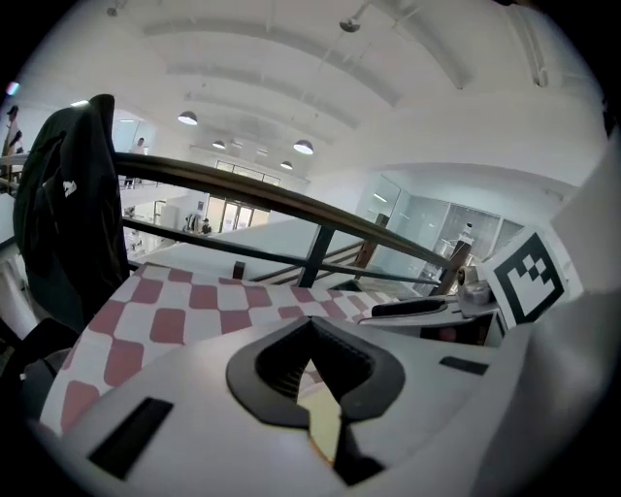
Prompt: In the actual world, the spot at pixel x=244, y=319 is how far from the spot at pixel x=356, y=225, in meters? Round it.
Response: 0.48 m

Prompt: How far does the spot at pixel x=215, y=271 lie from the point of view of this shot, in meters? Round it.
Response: 1.82 m

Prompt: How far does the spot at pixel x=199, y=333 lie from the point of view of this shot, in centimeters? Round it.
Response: 21 cm

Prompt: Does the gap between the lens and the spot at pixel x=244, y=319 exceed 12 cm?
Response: Yes

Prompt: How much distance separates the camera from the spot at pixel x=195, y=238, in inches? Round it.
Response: 17 in

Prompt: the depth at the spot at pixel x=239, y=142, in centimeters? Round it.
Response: 441 cm

